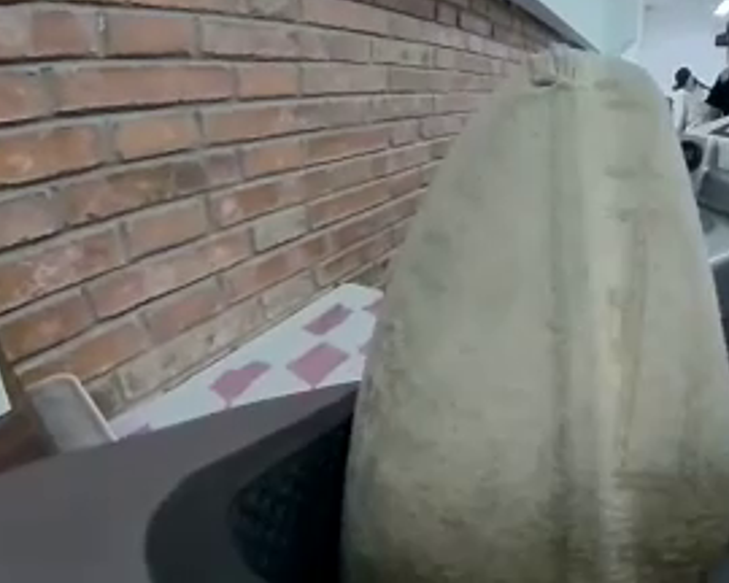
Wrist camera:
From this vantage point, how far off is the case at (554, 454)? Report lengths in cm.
7.3

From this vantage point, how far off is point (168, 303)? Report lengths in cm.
57.0

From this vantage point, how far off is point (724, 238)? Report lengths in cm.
12.7

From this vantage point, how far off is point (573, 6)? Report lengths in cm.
121.2

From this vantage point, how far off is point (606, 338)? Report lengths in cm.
6.9

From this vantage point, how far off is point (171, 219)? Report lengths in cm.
53.8

